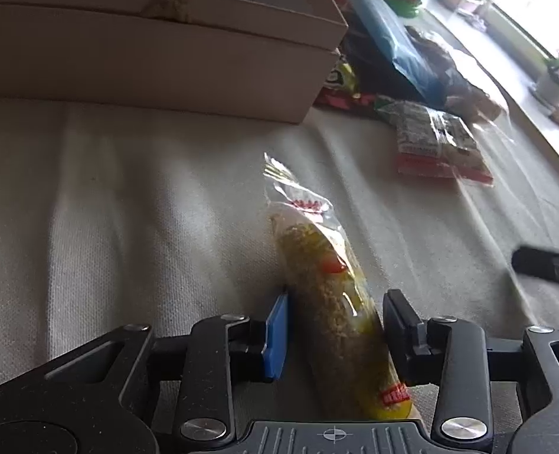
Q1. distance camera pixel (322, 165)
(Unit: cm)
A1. I'd say 23.0 centimeters.

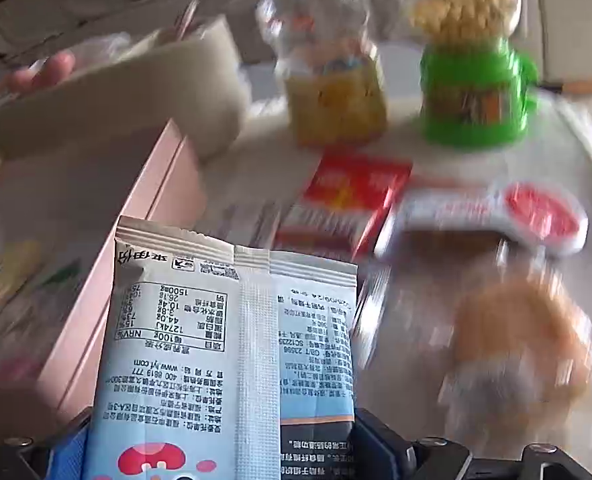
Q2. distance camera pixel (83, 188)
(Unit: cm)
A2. I'd say 33.9 centimeters.

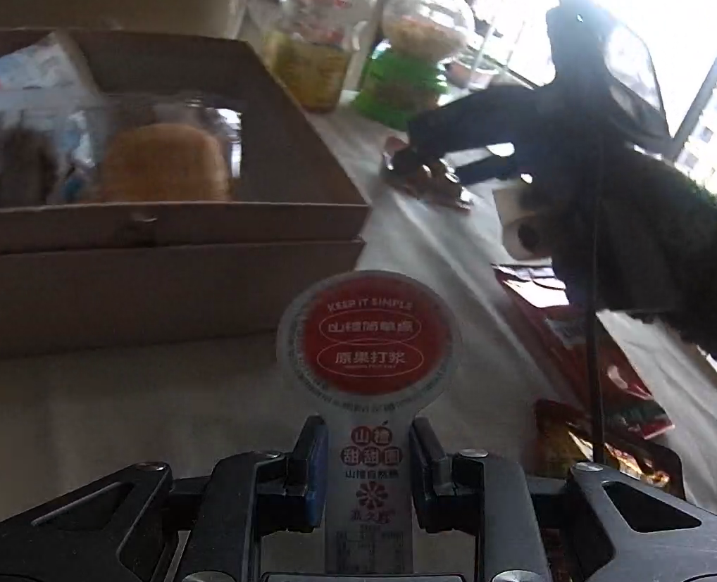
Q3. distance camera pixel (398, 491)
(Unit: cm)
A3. I'd say 12.5 centimeters.

